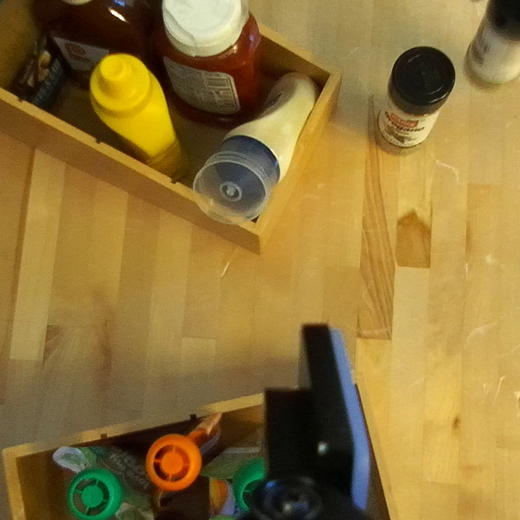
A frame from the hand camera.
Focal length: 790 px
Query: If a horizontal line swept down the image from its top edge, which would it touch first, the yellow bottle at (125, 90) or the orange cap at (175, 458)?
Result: the yellow bottle
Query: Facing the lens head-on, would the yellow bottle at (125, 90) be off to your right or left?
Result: right
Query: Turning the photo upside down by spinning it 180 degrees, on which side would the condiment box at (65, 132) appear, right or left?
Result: right
